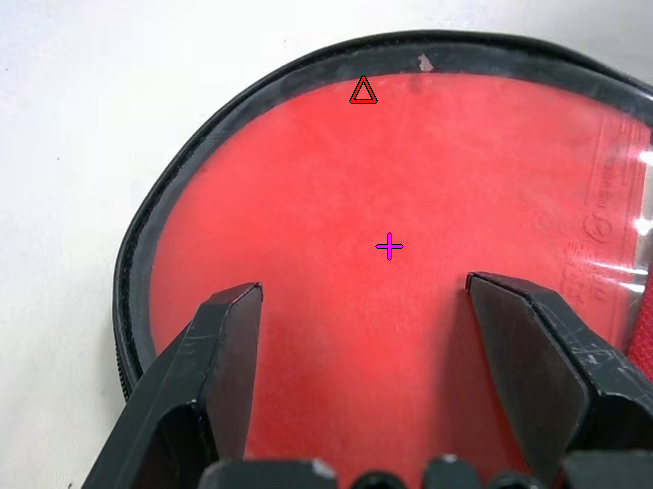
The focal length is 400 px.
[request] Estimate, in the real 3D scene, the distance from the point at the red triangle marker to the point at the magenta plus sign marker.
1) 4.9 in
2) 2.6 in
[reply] 2
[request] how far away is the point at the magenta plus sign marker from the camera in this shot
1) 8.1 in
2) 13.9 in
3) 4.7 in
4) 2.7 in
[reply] 3
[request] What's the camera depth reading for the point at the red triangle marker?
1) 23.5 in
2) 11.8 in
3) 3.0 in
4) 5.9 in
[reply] 4
